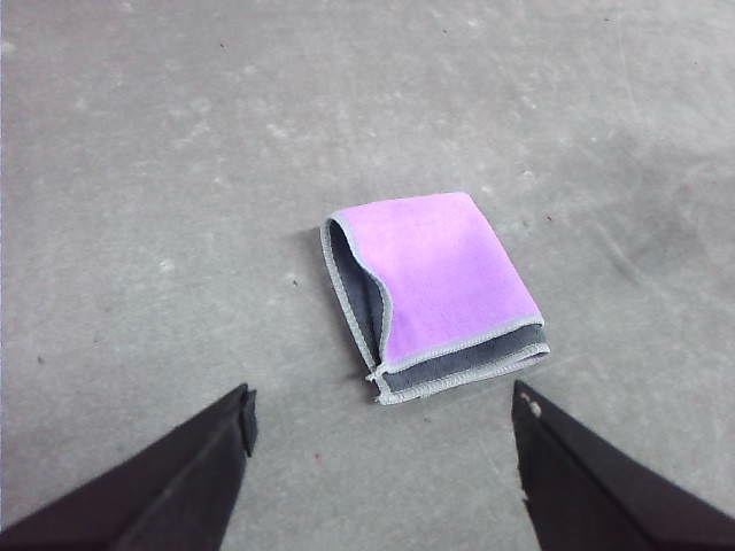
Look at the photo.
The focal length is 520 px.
### Out of the spot at (54, 510) and the spot at (216, 258), which one is the farther away?
The spot at (216, 258) is the more distant one.

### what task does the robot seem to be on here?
It looks like it's handling a cloth, maybe folding it or about to pick it up, though one frame can't confirm which.

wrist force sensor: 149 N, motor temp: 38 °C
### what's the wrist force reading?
The wrist force reading is 149 N.

### What distance separates the spot at (583, 471) from the camera?
It's about 90 millimetres away.

### Compare the depth of the spot at (636, 514) and the point @ (436, 293); which is closer to the camera?
The nearer one is the spot at (636, 514).

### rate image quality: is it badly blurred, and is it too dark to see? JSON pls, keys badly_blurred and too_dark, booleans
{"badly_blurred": false, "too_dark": false}

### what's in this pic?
A purple and dark grey cloth with light grey stitched edges lies folded on a worn grey surface, with two dark gripper fingers at the bottom of the frame.

